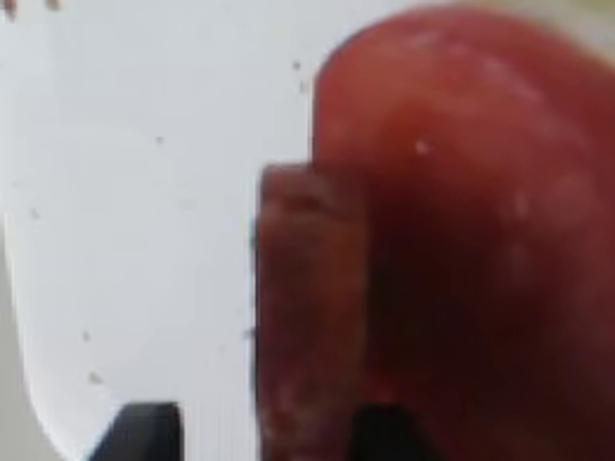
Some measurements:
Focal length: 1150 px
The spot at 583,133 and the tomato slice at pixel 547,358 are 1 in apart.
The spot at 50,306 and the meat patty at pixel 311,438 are 7 in apart.
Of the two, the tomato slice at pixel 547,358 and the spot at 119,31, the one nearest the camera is the tomato slice at pixel 547,358.
